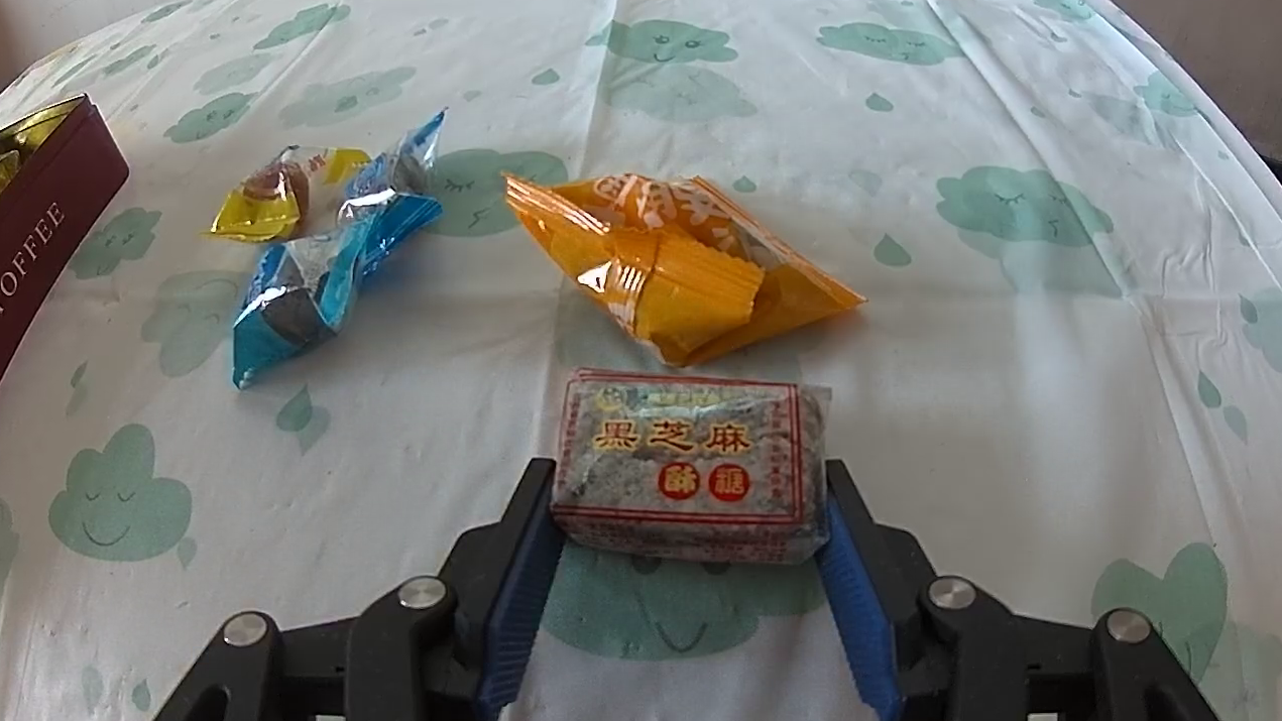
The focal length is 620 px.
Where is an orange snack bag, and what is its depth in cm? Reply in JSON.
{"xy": [684, 271], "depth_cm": 12.9}
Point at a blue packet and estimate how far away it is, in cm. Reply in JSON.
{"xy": [303, 289], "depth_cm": 13.1}
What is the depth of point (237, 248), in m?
0.176
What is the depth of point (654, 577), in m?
0.115
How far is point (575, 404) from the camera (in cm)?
11.5
